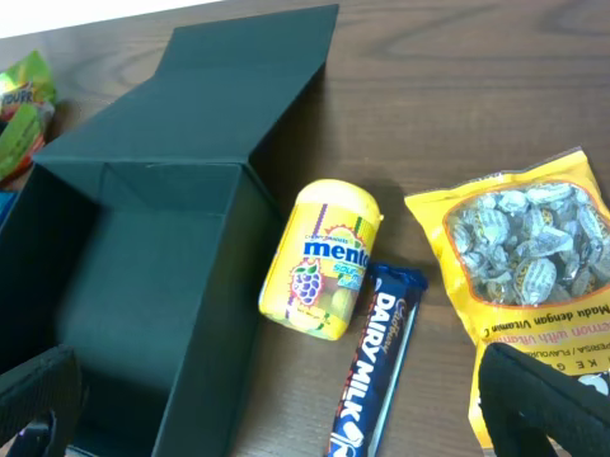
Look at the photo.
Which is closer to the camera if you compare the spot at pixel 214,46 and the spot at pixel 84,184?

the spot at pixel 84,184

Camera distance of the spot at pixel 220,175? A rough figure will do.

Somewhere near 27 cm.

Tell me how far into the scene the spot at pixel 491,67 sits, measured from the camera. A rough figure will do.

Close to 33 cm.

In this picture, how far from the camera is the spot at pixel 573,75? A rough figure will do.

It's 31 cm away.

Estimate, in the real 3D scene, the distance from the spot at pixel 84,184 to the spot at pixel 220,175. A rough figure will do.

Just about 15 cm.

